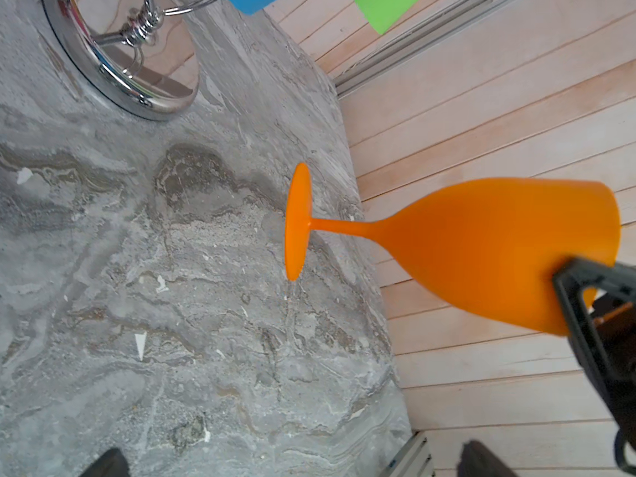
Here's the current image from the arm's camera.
Operator: Looking at this photo, is point 30,252 or point 120,311 farther from where the picture was taken?
Robot: My answer is point 120,311.
Operator: Looking at this photo, is point 446,468 or point 141,337 farther from where the picture was taken?
Robot: My answer is point 446,468.
Operator: Looking at this photo, is point 179,146 or point 614,312 farther from where the picture was taken?
Robot: My answer is point 179,146.
